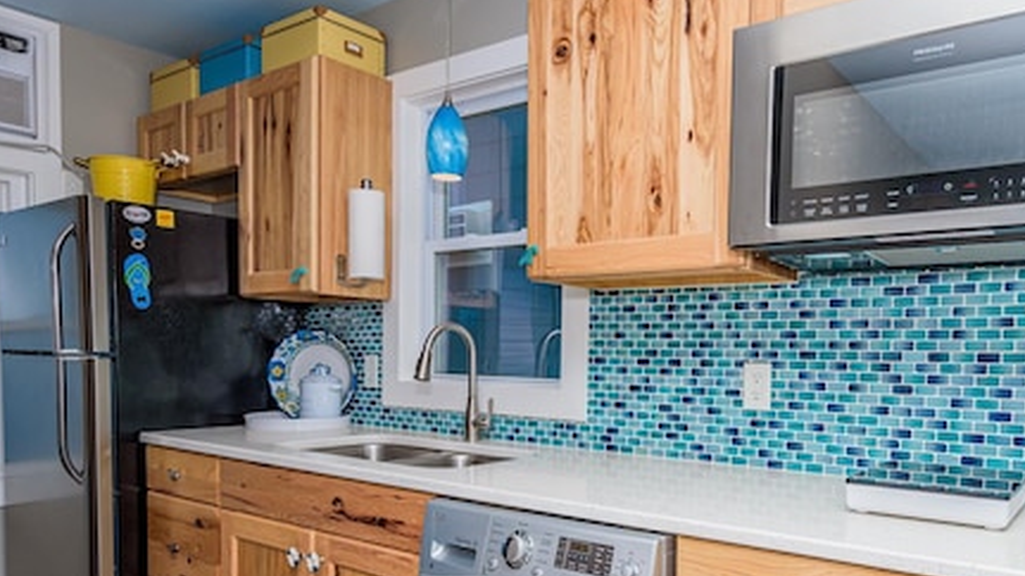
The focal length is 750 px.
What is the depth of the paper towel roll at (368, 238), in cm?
260.9
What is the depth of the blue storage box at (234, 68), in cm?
288.9
